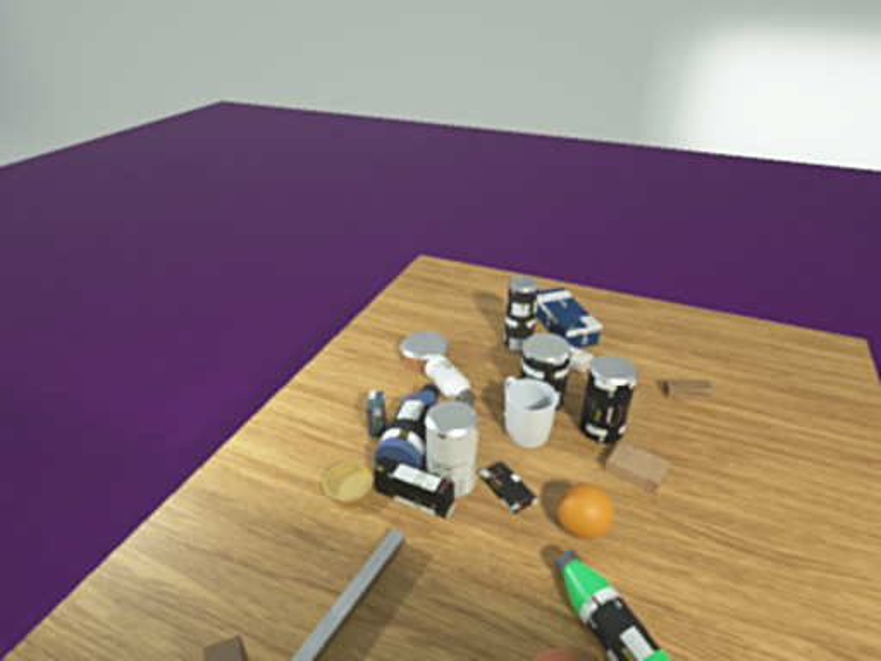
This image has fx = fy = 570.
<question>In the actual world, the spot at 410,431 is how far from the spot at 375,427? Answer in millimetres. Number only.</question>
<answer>86</answer>
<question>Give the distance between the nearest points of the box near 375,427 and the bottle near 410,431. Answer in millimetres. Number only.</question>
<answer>17</answer>
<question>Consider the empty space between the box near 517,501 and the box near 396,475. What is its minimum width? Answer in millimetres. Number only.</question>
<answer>56</answer>
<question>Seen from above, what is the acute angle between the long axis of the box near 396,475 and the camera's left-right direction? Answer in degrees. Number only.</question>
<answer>25</answer>
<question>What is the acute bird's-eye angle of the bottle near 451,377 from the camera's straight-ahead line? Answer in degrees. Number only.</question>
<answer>29</answer>
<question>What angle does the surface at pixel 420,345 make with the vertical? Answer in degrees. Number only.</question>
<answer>90</answer>
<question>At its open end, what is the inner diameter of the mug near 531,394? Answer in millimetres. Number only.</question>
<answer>68</answer>
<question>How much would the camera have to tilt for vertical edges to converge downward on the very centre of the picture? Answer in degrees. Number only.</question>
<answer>56</answer>
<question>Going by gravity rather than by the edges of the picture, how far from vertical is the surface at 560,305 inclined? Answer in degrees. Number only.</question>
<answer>89</answer>
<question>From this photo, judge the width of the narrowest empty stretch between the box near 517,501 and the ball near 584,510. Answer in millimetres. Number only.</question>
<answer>37</answer>
